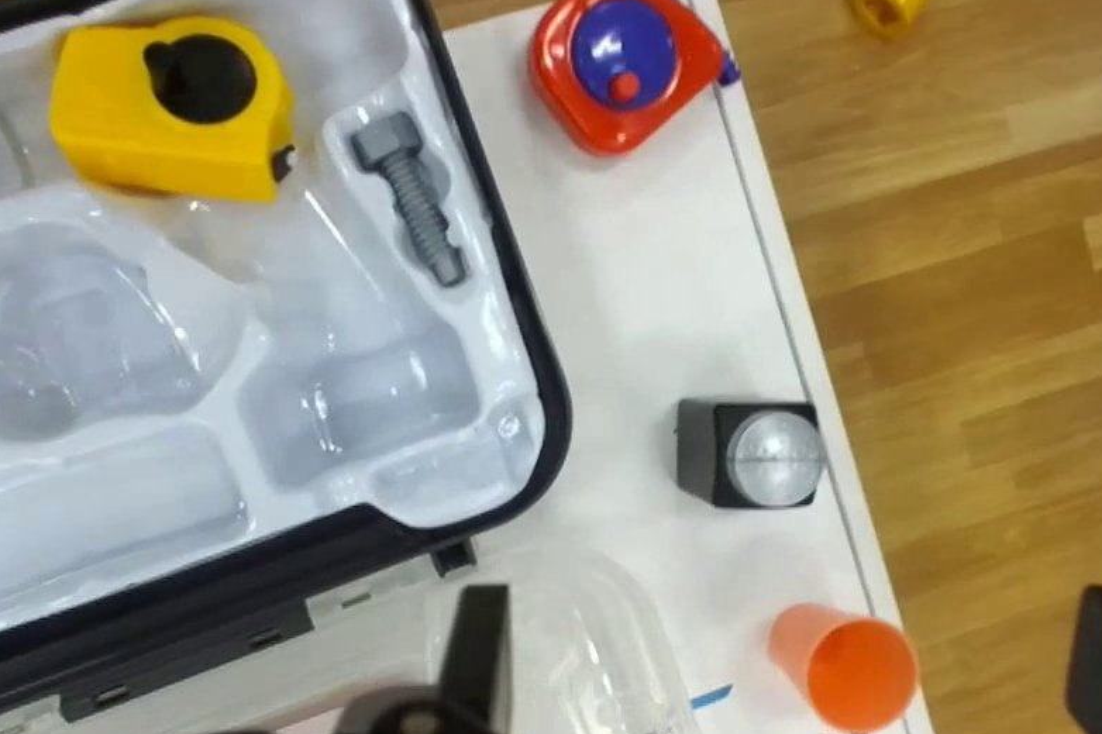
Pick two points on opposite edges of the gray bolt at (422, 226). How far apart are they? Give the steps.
Real span: about 5.2 cm
Opposite edges: (376, 119), (448, 286)
Apparent span = sqrt((448 - 376)^2 + (286 - 119)^2) = 182 px
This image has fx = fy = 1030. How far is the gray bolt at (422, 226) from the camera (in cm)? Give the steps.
Depth = focal length * real span / apparent span = 1030 * 5.2 / 182 = 29.4 cm
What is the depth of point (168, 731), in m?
0.35
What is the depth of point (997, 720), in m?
0.55
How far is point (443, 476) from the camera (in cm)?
32.5
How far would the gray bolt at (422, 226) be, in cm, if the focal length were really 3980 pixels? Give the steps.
Depth = focal length * real span / apparent span = 3980 * 5.2 / 182 = 113.7 cm
